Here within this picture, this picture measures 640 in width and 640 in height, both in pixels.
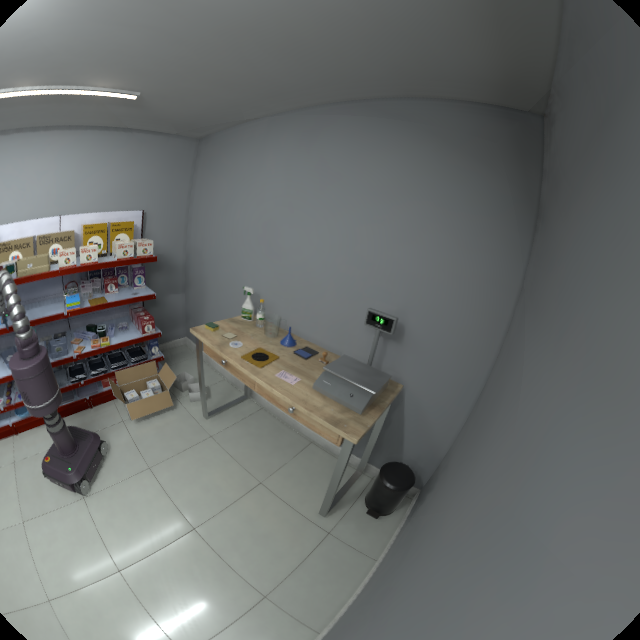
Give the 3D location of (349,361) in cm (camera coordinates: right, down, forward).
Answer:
(16.9, 23.8, 147.8)

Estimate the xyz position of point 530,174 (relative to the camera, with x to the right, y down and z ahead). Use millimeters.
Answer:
(1031, -713, 843)

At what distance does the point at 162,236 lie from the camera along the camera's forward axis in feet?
8.042

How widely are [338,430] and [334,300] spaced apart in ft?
2.828

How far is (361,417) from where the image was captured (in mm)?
1187

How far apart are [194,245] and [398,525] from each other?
3237mm

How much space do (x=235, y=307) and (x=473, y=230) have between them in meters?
2.021

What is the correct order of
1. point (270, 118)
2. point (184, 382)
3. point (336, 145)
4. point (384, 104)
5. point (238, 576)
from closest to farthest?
point (238, 576) → point (384, 104) → point (336, 145) → point (270, 118) → point (184, 382)

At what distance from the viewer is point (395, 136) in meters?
1.200

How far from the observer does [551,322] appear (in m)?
0.478

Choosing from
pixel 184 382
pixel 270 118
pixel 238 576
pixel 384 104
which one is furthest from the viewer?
pixel 184 382

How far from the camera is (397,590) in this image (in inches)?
18.29

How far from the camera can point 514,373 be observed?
2.277 feet

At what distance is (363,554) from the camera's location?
45.00 inches

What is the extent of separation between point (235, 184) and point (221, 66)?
119.1cm

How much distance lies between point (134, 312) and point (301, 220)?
1.835 m

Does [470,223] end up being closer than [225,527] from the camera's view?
Yes

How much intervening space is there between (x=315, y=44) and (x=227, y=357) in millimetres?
1756

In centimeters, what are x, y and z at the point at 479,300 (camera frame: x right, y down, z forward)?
(81.4, -10.0, 116.3)

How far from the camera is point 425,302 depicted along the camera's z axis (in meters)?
1.343

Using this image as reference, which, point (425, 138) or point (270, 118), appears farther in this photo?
point (270, 118)

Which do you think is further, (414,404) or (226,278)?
(226,278)

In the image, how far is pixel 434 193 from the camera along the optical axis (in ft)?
3.852
